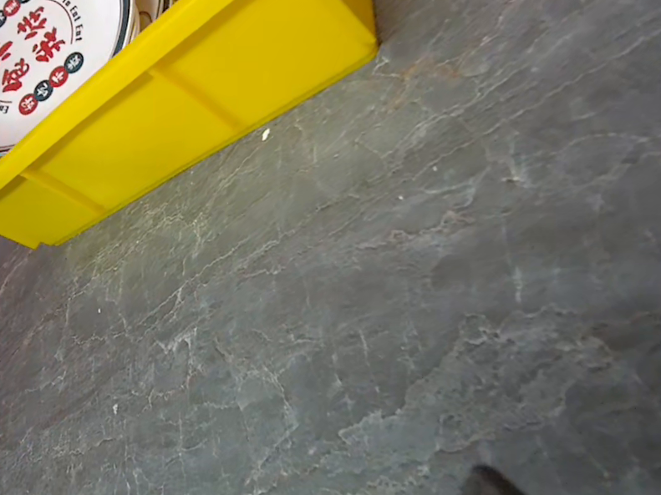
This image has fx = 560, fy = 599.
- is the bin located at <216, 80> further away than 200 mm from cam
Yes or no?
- yes
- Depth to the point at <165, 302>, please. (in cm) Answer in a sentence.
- Measured from the camera, the point at <165, 302> is 33.6 cm away.
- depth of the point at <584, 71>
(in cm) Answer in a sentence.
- The range from the camera to the point at <584, 71> is 24.0 cm.
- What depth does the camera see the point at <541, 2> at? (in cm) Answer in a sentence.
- Relative to the camera, the point at <541, 2> sits at a depth of 26.3 cm.
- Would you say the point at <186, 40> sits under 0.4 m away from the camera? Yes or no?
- yes
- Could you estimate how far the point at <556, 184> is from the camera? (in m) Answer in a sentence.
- The point at <556, 184> sits 0.229 m from the camera.
